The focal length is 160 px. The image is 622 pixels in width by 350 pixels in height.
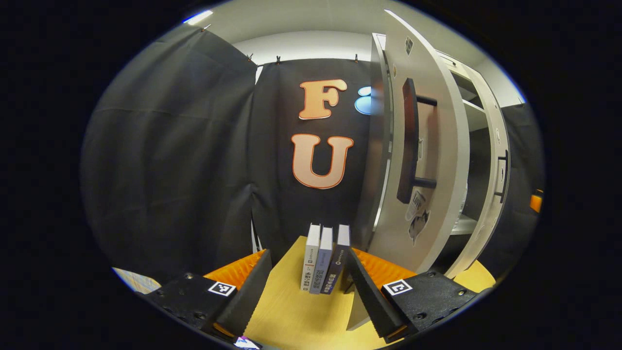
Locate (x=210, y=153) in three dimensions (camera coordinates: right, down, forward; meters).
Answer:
(-0.471, -0.124, 0.616)

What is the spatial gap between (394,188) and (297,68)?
42.57 inches

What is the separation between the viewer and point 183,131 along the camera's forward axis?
446 mm

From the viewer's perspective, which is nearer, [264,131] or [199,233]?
[199,233]

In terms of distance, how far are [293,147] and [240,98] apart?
48.1 cm

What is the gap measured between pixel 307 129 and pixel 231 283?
2.815 feet

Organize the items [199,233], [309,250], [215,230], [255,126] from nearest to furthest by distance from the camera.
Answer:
[309,250] → [199,233] → [215,230] → [255,126]

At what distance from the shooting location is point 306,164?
852 mm

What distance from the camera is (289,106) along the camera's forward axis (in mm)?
854

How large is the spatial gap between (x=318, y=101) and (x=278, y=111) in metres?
0.255

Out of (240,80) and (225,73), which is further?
(240,80)

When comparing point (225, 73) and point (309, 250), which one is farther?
point (225, 73)

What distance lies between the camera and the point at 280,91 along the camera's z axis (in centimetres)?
86.0

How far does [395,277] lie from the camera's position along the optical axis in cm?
7.7

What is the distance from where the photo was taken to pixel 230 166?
755 mm

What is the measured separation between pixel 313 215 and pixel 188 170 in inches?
27.93

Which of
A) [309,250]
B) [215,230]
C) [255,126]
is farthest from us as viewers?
[255,126]

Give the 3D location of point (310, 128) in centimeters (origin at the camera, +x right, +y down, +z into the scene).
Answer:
(-0.3, -30.9, 83.3)

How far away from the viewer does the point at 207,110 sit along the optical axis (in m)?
0.544

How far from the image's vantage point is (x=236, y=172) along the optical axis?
79.6cm

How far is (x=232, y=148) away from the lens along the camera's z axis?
75.2 cm

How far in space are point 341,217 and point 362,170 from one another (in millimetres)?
319

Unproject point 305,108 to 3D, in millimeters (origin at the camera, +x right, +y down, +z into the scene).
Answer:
(-28, -451, 831)
